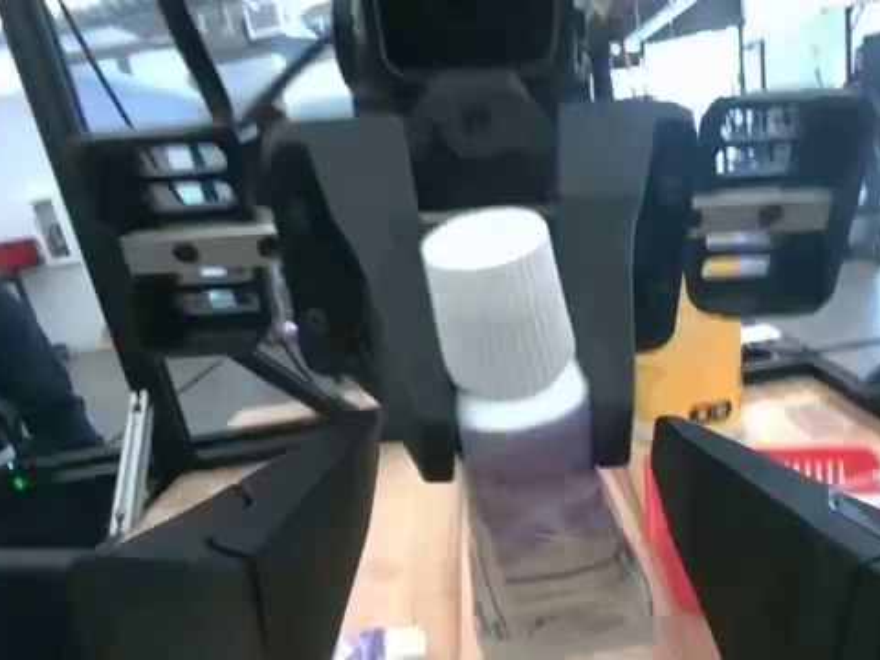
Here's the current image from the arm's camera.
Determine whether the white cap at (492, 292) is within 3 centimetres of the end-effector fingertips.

No

